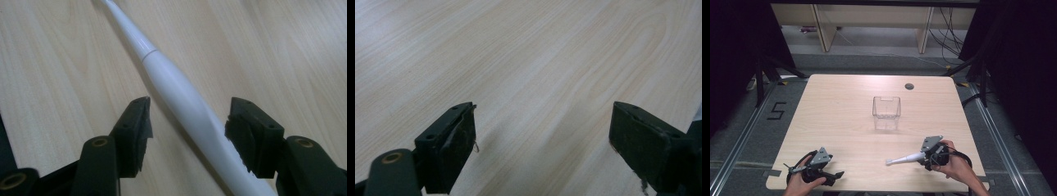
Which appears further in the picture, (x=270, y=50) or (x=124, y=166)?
(x=270, y=50)

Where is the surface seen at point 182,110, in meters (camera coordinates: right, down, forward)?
(0.007, 0.009, 0.132)

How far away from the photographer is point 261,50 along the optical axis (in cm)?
17.3

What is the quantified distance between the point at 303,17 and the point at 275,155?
18.9cm

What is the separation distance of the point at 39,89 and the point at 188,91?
0.114 meters

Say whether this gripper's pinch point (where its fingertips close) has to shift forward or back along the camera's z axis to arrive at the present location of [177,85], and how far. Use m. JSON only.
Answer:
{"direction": "forward", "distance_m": 0.020}

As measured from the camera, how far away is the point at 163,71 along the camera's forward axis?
0.442 ft

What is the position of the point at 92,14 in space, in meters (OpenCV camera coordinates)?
(-0.070, -0.073, 0.154)

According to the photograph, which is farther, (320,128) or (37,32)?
(320,128)

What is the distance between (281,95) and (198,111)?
0.304 feet

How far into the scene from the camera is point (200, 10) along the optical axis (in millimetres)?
170

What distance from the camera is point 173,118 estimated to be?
148 millimetres

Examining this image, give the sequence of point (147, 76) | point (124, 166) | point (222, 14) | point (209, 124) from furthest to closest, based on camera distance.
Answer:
1. point (222, 14)
2. point (147, 76)
3. point (209, 124)
4. point (124, 166)

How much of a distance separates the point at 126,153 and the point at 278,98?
154 millimetres

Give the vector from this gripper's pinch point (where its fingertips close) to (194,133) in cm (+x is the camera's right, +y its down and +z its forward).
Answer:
(0.8, 2.0, 2.1)

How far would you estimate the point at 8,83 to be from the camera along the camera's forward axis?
0.438 ft

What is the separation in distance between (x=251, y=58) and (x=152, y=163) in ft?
0.431

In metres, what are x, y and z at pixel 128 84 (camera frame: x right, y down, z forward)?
(-0.037, -0.011, 0.147)

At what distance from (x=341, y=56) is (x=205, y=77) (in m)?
0.154

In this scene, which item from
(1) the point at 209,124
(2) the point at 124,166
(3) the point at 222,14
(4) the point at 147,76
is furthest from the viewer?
(3) the point at 222,14

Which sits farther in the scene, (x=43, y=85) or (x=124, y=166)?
(x=43, y=85)

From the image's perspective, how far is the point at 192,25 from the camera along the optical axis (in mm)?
166

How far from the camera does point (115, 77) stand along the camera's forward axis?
5.77 inches

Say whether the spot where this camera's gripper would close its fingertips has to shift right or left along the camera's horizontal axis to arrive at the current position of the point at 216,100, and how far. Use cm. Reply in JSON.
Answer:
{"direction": "right", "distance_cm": 2.9}

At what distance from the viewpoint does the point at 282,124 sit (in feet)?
0.533

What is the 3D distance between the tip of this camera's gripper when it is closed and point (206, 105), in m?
0.029

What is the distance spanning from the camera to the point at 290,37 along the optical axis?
0.594 feet
